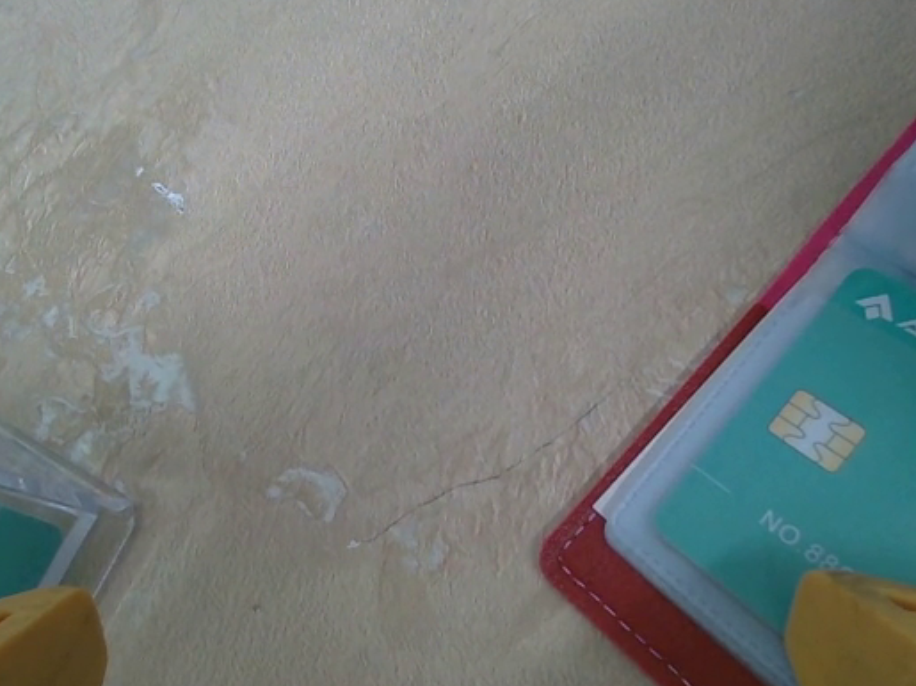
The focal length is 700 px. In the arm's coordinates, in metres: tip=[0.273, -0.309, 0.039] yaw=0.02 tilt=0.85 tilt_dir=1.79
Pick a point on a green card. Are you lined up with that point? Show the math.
Green card: pixel (867, 466)
Going straight down, the gripper lands at: (467, 611)
Offset right in the picture ≈ 0.061 m
Offset up in the picture ≈ 0.019 m
Picture right, in the arm's axes = (cos(yaw), sin(yaw)) = (cos(0.02), sin(0.02)) = (1.000, 0.020)
Picture up, in the arm's axes = (-sin(yaw), cos(yaw)) = (-0.020, 1.000)
Move = offset right · picture right + offset up · picture up = 0.061 · (1.000, 0.020) + 0.019 · (-0.020, 1.000) = (0.061, 0.020) m
New position = tip + move = (0.273, -0.309) + (0.061, 0.020) = (0.334, -0.289) m
Length of the move = √(0.061² + 0.020²) = 0.064 m
Lined up (within 0.02 m)? 0.064 ≥ 0.02, so no
